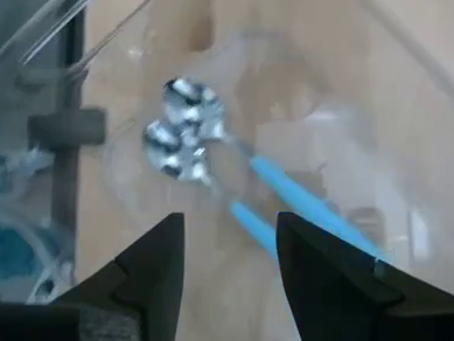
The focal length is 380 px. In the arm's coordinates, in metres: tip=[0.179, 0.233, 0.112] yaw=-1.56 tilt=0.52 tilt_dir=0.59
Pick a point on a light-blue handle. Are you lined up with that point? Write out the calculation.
Light-blue handle: pixel (301, 200)
Where the gripper would land: (271, 207)
Error right in the image ≈ 0.018 m
Error up in the image ≈ 0.005 m
Image right, in the arm's axes = (cos(yaw), sin(yaw)) = (cos(-1.56), sin(-1.56)) = (0.011, -1.000)
Image up, in the arm's axes = (-sin(yaw), cos(yaw)) = (1.000, 0.011)
Move = error right · image right + error up · image up = 0.018 · (0.011, -1.000) + 0.005 · (1.000, 0.011) = (0.005, -0.018) m
Goal = tip + move = (0.179, 0.233) + (0.005, -0.018) = (0.184, 0.215) m
Distance to move = √(0.005² + (-0.018)²) = 0.019 m
Lined up (within 0.02 m)? 0.019 < 0.02, so yes
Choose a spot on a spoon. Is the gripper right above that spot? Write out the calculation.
Spoon: pixel (176, 159)
Where the gripper would land: (271, 207)
Error right in the image ≈ -0.057 m
Error up in the image ≈ 0.029 m
Image right, in the arm's axes = (cos(yaw), sin(yaw)) = (cos(-1.56), sin(-1.56)) = (0.011, -1.000)
Image up, in the arm's axes = (-sin(yaw), cos(yaw)) = (1.000, 0.011)
Move = error right · image right + error up · image up = -0.057 · (0.011, -1.000) + 0.029 · (1.000, 0.011) = (0.028, 0.057) m
Goal = tip + move = (0.179, 0.233) + (0.028, 0.057) = (0.207, 0.290) m
Distance to move = √(0.028² + 0.057²) = 0.064 m
Lined up (within 0.02 m)? 0.064 ≥ 0.02, so no
